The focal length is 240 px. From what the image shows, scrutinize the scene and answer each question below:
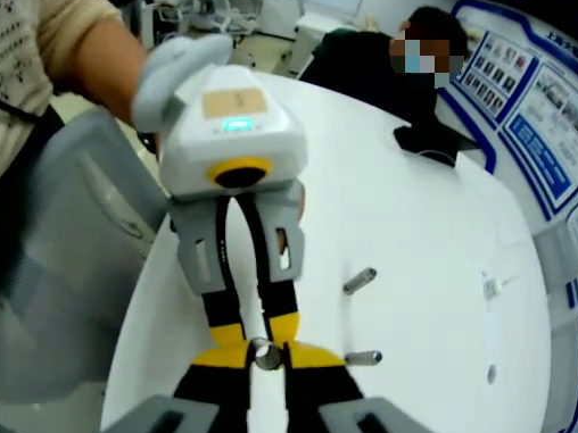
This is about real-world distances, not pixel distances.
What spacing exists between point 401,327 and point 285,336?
0.21m

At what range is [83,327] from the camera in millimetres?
171

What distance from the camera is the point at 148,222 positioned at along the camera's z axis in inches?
10.77

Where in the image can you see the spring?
[265,352]

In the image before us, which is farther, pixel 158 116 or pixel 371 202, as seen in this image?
pixel 371 202

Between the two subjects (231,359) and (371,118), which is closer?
(231,359)

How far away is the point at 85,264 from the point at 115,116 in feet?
0.54

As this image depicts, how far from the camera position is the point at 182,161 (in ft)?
0.27

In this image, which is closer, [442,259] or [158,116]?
[158,116]

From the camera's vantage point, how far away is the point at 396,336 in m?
0.26

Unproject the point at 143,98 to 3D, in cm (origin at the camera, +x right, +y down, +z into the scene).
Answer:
(-5.5, -4.8, 7.3)

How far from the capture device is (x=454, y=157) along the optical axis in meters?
0.56

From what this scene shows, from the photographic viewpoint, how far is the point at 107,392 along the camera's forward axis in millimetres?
138

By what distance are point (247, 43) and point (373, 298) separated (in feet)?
12.71

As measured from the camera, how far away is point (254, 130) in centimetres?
8.3

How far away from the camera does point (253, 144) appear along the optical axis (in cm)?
8.5

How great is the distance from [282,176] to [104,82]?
0.21m

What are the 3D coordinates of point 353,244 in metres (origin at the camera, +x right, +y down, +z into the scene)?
(0.089, 0.038, 0.321)
